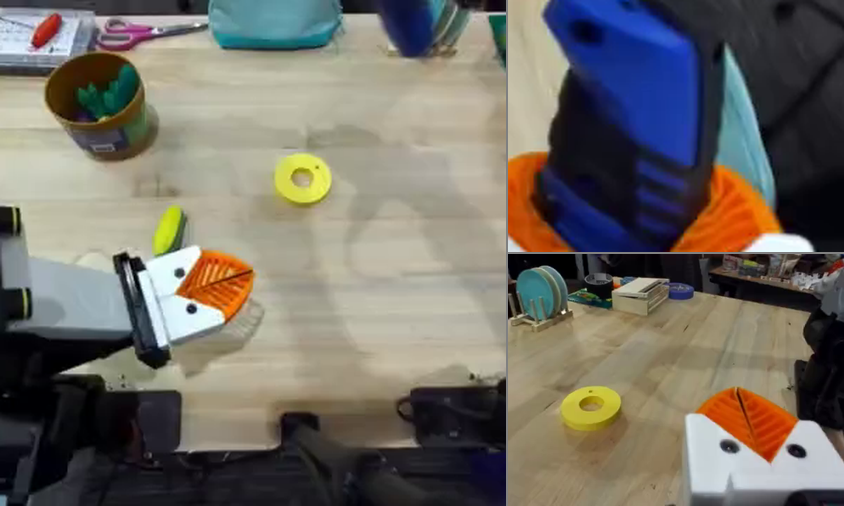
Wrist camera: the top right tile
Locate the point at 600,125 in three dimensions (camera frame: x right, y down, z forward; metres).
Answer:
(-0.019, 0.000, 0.153)

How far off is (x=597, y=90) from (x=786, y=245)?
57 mm

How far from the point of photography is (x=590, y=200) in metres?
0.157

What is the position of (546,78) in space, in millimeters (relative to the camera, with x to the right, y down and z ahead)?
(-116, -42, 550)

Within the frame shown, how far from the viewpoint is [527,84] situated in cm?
53.8

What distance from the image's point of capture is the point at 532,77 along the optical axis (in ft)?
1.781

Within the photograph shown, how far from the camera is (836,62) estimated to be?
5.984 feet

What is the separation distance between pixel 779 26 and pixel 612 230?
2175 millimetres

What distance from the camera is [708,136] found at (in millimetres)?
155

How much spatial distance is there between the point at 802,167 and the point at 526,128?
1.612 meters

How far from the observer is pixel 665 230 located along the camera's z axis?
0.156 metres

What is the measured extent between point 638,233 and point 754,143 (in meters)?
0.381

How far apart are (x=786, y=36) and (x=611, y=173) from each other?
2169 mm

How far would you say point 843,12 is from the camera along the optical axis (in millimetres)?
2496

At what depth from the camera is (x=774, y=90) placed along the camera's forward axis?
213.6cm

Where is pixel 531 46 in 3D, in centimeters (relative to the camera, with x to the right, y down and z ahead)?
(-13.1, -7.2, 55.3)

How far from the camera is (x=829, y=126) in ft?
7.147

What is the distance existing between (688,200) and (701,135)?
16 mm
